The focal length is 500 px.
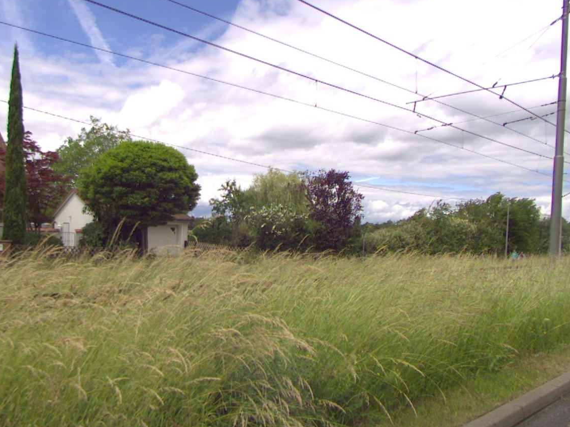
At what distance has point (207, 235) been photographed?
39.3 m

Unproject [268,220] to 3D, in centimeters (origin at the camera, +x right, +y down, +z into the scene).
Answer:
(-110, 45, 3147)

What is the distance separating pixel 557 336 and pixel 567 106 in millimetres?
13004

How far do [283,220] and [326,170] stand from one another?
5949mm

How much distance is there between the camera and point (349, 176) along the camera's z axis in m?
35.5

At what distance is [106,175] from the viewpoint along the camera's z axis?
2273cm

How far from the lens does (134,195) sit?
22.6 meters

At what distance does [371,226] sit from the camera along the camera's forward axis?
3705cm

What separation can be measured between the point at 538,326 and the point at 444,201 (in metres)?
40.4

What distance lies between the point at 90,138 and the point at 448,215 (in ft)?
103

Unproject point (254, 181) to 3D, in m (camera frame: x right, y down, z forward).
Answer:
(-4.87, -4.67, 77.95)

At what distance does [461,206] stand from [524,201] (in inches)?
366

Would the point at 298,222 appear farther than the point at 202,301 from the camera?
Yes

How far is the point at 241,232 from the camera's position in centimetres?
3861

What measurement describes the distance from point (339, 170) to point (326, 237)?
194 inches

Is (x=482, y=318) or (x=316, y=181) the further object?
(x=316, y=181)

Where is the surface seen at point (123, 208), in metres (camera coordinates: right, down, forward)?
(-8.03, -0.29, 24.14)

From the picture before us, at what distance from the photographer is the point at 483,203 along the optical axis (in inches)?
2339

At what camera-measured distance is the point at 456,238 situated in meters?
48.1

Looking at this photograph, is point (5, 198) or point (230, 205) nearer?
point (5, 198)

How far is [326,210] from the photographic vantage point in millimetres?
34492

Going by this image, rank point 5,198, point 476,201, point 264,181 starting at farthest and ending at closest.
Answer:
point 264,181, point 476,201, point 5,198

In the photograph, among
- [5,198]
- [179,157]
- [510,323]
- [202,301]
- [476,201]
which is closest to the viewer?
[202,301]
